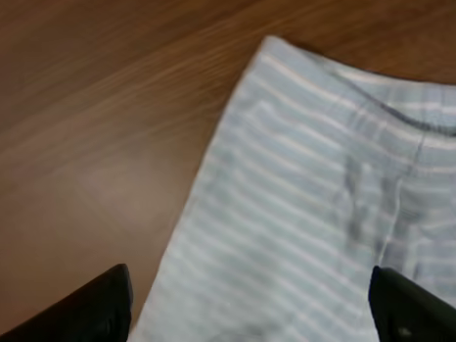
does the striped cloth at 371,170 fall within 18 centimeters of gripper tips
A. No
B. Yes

B. Yes

